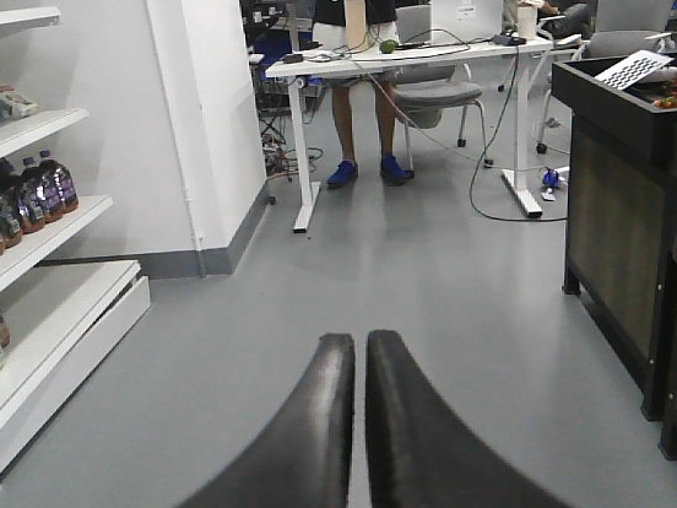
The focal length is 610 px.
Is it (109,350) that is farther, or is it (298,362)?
(109,350)

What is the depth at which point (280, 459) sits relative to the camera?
76mm

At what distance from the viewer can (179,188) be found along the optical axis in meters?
2.351

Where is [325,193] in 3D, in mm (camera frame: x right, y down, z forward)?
(-73, -332, 3310)

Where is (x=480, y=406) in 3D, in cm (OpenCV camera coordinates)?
(36.6, 39.5, 158.9)

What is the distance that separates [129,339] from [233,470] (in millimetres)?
2148

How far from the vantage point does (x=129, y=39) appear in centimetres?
213.2

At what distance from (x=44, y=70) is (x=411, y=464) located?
2.460 metres

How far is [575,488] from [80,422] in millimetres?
1273

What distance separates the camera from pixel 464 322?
6.438 ft

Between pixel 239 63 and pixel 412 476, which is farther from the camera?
pixel 239 63

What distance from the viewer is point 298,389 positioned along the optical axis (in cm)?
9.3

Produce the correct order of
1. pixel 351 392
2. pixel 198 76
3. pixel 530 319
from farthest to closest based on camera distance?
pixel 198 76 > pixel 530 319 > pixel 351 392

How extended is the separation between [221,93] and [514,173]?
1465mm

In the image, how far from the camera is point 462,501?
0.066 m

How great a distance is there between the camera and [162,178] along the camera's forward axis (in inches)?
92.07

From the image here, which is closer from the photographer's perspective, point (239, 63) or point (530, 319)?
point (530, 319)

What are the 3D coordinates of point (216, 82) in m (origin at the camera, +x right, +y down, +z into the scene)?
(-0.491, -0.688, 2.430)

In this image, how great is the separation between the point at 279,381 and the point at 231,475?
1.743 metres

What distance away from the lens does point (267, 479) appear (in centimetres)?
7.1

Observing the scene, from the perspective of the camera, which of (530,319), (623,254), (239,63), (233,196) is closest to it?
(623,254)

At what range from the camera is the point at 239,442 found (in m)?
1.563

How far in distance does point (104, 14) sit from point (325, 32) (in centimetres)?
121.6
